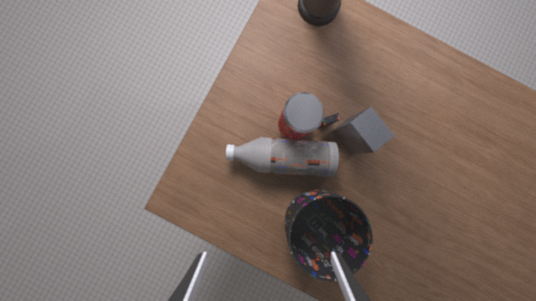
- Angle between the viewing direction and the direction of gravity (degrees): 4
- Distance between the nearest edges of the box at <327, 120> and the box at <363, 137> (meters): 0.011
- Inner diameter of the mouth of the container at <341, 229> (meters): 0.132
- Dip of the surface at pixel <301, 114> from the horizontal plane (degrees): 0
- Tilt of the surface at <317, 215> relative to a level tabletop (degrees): 0
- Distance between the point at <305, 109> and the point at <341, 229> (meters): 0.268
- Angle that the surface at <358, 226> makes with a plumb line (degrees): 1
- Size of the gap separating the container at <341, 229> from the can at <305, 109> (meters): 0.105
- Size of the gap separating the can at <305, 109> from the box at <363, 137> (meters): 0.048
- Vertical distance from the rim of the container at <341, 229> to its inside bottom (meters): 0.099
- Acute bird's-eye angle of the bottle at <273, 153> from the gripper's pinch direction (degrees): 4
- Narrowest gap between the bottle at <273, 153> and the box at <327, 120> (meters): 0.029
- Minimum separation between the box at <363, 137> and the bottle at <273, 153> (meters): 0.021
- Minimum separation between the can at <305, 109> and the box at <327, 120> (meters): 0.012
